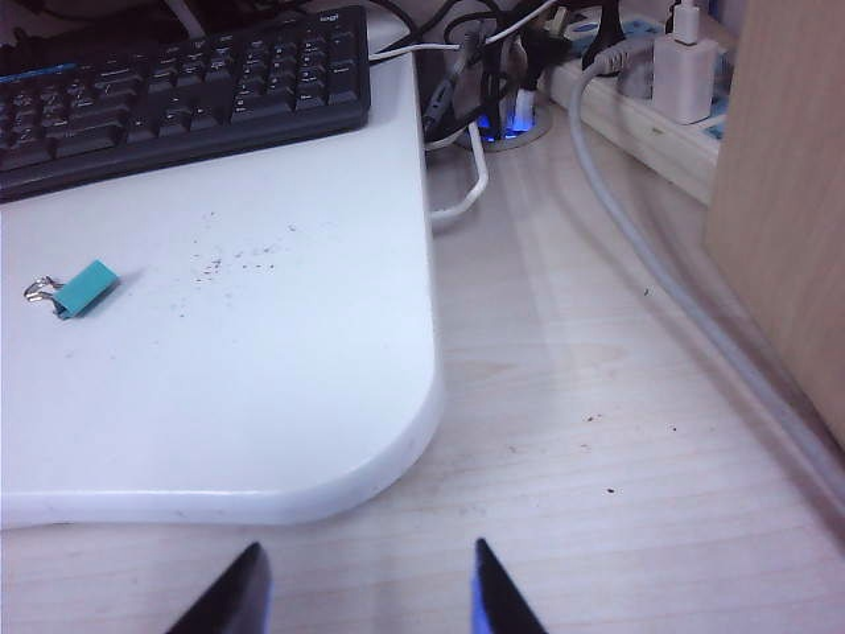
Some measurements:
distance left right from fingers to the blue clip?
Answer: 145mm to the left
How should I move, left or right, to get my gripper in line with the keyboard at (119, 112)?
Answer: left
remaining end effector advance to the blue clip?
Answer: 157mm
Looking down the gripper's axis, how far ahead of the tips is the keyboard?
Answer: 315mm
